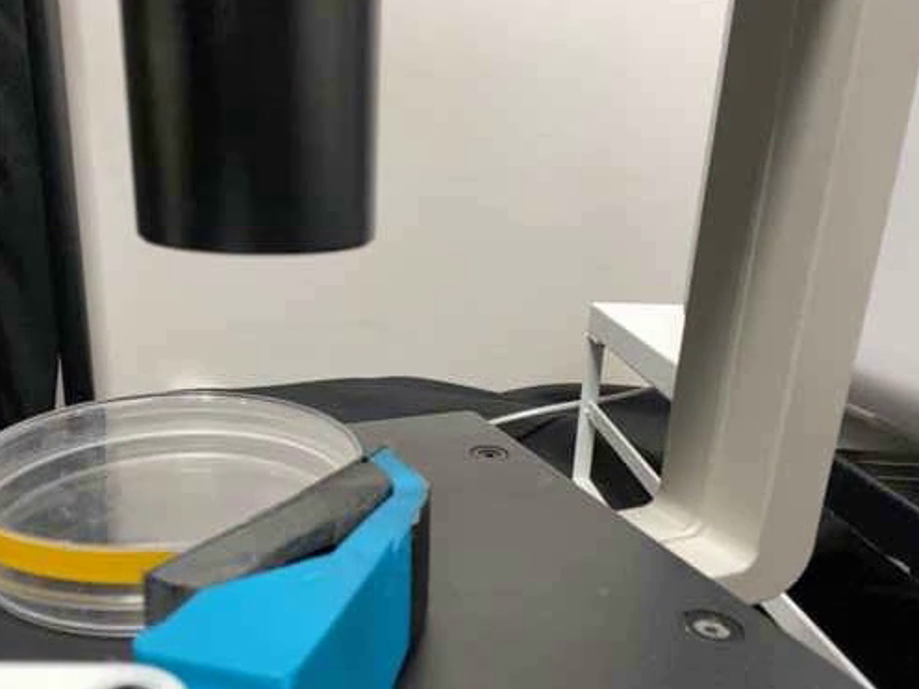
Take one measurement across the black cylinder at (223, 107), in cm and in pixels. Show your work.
True span ≈ 4.0 cm
Edges: (128, 107), (373, 107)
Span in the image = 373 - 128 = 245 px
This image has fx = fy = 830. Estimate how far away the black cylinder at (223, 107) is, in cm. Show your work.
Depth = focal length × true span / span in the image = 830 × 4.0 / 245 = 13.6 cm
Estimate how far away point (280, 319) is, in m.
0.92
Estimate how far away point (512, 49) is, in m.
0.85
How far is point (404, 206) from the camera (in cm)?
88.8
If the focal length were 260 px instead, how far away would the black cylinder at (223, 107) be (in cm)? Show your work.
Depth = focal length × true span / span in the image = 260 × 4.0 / 245 = 4.2 cm
